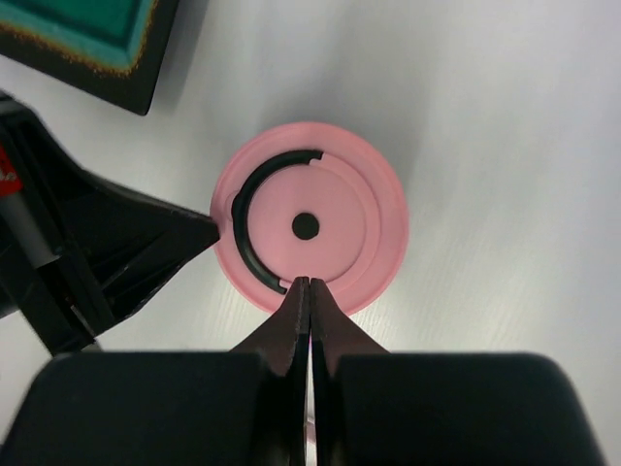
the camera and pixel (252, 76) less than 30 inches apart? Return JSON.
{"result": true}
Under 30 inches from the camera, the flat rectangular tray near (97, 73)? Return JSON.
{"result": true}
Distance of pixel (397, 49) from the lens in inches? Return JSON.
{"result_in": 10.7}
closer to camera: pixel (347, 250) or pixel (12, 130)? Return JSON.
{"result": "pixel (12, 130)"}
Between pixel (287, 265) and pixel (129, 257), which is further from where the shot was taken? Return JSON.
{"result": "pixel (287, 265)"}
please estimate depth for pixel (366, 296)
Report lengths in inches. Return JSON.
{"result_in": 9.1}
